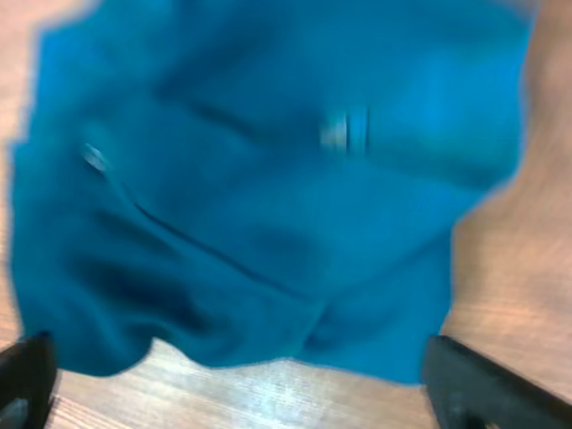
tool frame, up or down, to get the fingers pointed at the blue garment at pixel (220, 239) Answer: down
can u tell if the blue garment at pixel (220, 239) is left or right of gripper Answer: left
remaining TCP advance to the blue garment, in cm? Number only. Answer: 13.3
